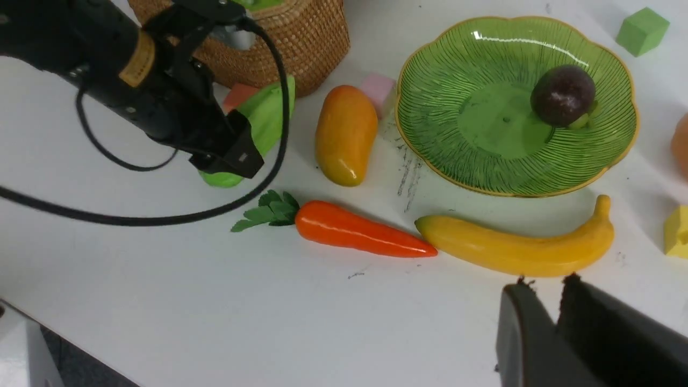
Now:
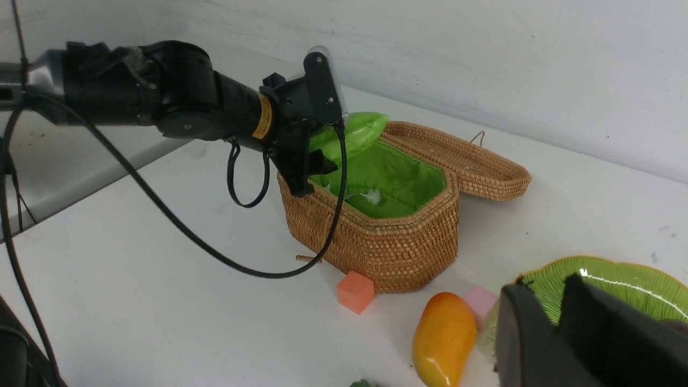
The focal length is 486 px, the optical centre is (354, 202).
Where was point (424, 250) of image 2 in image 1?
[310, 43]
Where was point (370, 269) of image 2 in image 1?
[254, 76]
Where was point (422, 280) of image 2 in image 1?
[316, 79]
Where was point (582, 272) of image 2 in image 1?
[477, 35]
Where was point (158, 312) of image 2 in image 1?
[32, 173]
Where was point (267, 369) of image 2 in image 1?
[169, 204]
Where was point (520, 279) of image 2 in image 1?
[415, 56]
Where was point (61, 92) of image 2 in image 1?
moved
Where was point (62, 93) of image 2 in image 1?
moved
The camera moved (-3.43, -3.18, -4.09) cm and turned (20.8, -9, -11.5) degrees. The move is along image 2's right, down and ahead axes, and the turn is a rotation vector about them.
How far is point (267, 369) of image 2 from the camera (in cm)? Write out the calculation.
Match in image 1: (169, 204)
Lens distortion: small
Corrected for the turn = (169, 204) rotated by (-20.8, 9, 11.5) degrees = (230, 352)
Parallax in x = 230 - 267 = -37 px
Pixels from centre = 230 - 354 = -124 px
Depth = (focal length * move right - pixels from centre * move ahead) / parallax = (486 * (-3.43) - (-124) * (-4.09)) / (-37) = (-1666.98 - 507.16) / (-37) = -2174.14 / (-37) = 58.8 cm
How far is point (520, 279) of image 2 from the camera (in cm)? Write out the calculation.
Match in image 1: (415, 56)
Lens distortion: small
Corrected for the turn = (415, 56) rotated by (-20.8, 9, 11.5) degrees = (502, 257)
Parallax in y = 257 - 279 = -22 px
Pixels from centre = 257 - 202 = 55 px
Depth = (focal length * move down - pixels from centre * move ahead) / parallax = (486 * (-3.18) - 55 * (-4.09)) / (-22) = (-1545.48 - (-224.95)) / (-22) = -1320.53 / (-22) = 60.0 cm
